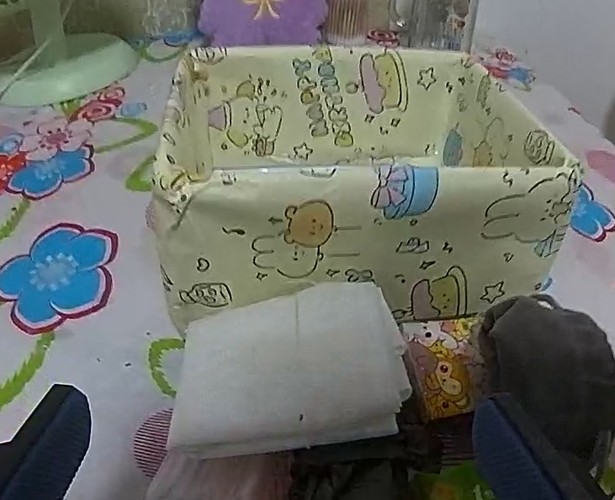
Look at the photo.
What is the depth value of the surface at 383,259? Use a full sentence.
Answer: The camera sees the surface at 383,259 at a depth of 22.7 cm.
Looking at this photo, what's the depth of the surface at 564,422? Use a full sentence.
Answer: The range from the camera to the surface at 564,422 is 17.3 cm.
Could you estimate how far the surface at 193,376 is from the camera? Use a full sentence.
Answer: From the viewpoint of this photo, the surface at 193,376 is 19.5 cm away.
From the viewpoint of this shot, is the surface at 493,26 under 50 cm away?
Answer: Nope.
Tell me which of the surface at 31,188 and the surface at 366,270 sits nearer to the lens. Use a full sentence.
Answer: Between the surface at 366,270 and the surface at 31,188, the nearer to the camera turns out to be the surface at 366,270.
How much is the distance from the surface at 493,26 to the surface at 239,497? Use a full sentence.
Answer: In the real scene, the surface at 493,26 and the surface at 239,497 are separated by 70.7 cm, point to point.
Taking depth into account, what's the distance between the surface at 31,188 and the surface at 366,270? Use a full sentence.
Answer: The surface at 366,270 lies at a distance from the surface at 31,188 of about 27.3 cm.
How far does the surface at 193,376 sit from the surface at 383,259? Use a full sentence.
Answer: Going straight from the surface at 383,259 to the surface at 193,376 covers 9.6 cm.
